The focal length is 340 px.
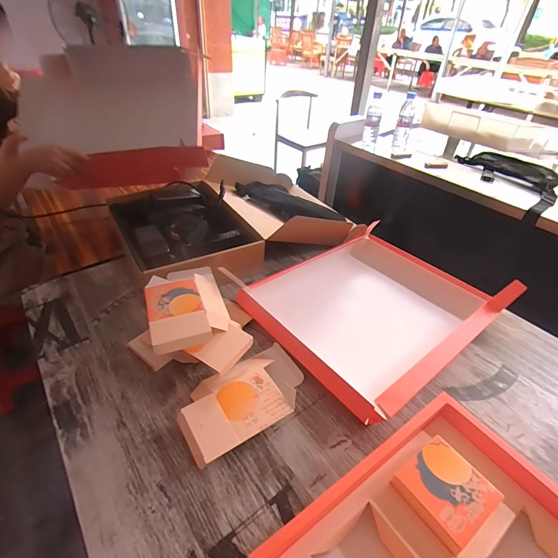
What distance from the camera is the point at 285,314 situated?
0.647m

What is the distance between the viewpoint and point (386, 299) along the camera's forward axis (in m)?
0.721

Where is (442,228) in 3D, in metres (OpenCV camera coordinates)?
(0.718, -0.220, 1.475)

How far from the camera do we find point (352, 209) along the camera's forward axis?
7.791 ft

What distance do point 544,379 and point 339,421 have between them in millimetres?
372

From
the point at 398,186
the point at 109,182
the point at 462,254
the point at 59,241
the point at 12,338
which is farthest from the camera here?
the point at 398,186

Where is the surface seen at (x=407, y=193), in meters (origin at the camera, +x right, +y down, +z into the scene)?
(0.779, -0.517, 2.043)

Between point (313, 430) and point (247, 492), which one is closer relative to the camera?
point (247, 492)

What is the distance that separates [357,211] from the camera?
2.367 metres

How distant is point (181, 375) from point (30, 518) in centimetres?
90.2

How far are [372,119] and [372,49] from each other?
1.346m

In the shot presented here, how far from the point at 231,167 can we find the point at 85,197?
1.467 feet

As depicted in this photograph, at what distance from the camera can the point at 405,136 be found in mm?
1255

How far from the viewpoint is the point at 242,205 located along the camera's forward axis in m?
0.881

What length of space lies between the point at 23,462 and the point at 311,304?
1.222m

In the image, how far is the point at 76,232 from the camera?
880 mm

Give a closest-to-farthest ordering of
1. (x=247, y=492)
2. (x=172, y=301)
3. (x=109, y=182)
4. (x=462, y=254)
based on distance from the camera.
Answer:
1. (x=247, y=492)
2. (x=172, y=301)
3. (x=109, y=182)
4. (x=462, y=254)

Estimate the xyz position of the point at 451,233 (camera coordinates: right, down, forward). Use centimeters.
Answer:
(71.3, -18.9, 139.6)

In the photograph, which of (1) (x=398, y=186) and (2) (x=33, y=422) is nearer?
(2) (x=33, y=422)

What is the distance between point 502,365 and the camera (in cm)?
59.2

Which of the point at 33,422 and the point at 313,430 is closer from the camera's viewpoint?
the point at 313,430

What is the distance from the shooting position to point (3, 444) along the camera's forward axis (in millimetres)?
1161

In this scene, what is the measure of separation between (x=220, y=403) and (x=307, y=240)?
0.437m
